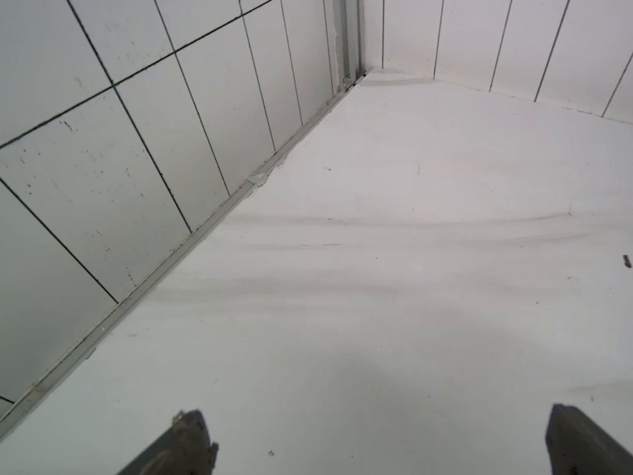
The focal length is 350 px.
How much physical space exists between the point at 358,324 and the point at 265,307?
0.062m

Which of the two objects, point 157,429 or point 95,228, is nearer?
point 157,429

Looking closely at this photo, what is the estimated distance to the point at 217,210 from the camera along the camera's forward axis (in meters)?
0.369

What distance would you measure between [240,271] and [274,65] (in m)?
0.228

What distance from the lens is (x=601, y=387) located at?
0.179 m

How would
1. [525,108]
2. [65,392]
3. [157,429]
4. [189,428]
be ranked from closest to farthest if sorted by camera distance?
1. [189,428]
2. [157,429]
3. [65,392]
4. [525,108]

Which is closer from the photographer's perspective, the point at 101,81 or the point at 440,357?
the point at 440,357

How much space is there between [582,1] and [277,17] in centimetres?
31.1

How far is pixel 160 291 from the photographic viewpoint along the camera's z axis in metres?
0.260

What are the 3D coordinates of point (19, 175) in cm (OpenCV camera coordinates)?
(-17.3, -3.5, 23.4)

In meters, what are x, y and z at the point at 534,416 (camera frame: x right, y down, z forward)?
(0.118, 0.091, 0.176)

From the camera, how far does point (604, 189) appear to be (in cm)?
27.0

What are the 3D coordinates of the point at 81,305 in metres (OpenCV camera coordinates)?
(-0.170, 0.046, 0.289)

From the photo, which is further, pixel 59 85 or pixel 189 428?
pixel 59 85

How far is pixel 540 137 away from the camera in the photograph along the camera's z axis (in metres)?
0.327

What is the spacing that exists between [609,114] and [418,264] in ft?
1.057

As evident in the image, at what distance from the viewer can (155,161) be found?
302 mm

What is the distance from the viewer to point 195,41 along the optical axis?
0.974ft

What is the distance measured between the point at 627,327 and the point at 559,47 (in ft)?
0.975

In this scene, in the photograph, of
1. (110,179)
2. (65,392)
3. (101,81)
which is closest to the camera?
(65,392)

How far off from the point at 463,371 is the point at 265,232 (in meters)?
0.171

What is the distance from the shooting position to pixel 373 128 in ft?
1.201

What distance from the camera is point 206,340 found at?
230 mm
